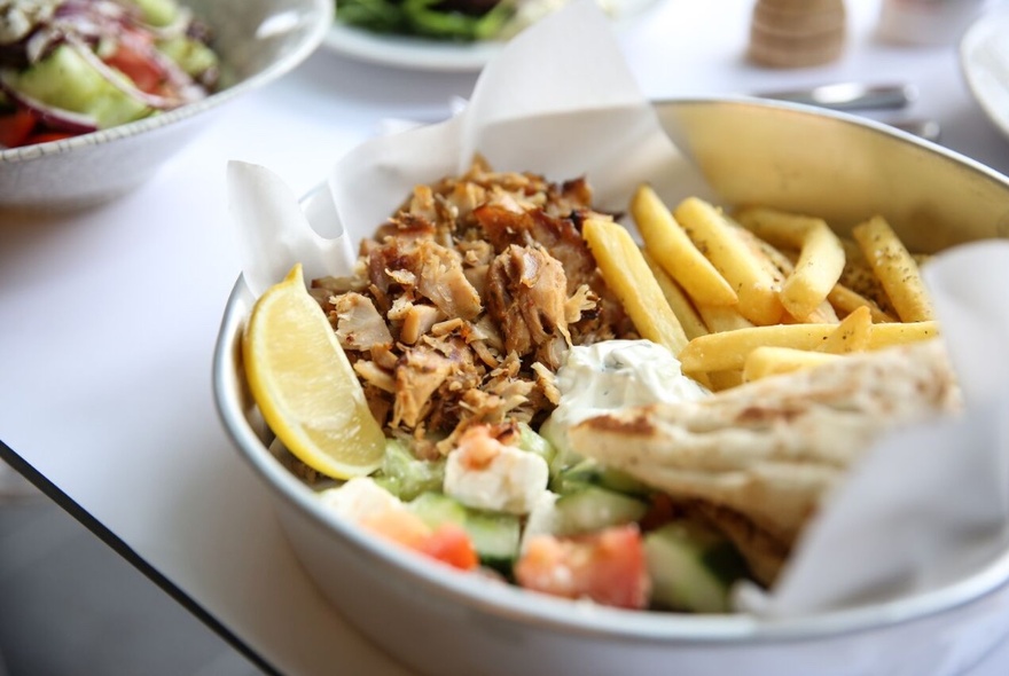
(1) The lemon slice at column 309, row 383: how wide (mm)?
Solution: approx. 34 mm
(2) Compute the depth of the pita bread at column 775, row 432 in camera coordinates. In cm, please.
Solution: approx. 42 cm
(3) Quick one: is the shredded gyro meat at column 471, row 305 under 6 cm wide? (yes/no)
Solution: no
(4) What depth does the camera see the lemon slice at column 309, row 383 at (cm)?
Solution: approx. 50 cm
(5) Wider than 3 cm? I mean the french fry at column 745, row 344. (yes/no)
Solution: no
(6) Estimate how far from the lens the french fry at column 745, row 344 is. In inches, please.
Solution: approx. 20 in
